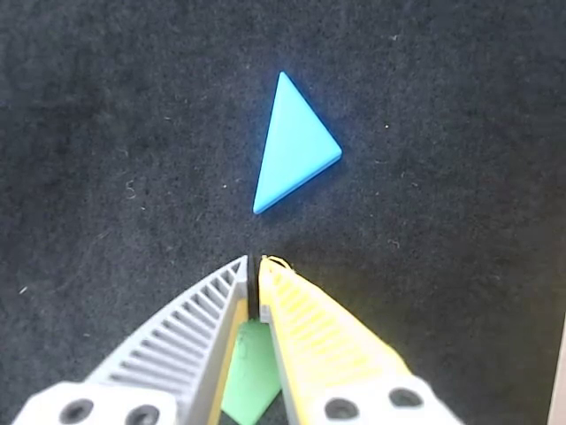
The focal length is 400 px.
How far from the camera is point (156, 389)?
7.9cm

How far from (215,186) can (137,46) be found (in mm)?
57

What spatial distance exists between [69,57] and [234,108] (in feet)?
0.207

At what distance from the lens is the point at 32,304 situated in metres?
0.139

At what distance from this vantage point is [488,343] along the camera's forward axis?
4.95 inches

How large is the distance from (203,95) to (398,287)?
91 mm

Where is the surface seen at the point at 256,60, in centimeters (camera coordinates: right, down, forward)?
(-0.6, -5.0, 13.9)

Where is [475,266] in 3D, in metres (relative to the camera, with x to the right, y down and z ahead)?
(0.064, 0.019, 0.128)

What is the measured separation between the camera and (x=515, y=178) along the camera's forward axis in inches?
5.05

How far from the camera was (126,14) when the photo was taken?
0.144m

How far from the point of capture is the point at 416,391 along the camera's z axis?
74mm

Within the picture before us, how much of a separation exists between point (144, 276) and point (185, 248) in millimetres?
17

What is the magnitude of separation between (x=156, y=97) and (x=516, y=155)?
0.396 ft

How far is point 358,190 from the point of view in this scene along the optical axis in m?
0.132

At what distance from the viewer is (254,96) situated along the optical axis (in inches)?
5.43

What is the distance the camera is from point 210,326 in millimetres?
100

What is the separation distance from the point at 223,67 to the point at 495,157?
0.311 feet

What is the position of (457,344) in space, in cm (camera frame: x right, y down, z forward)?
(5.8, 4.3, 12.6)
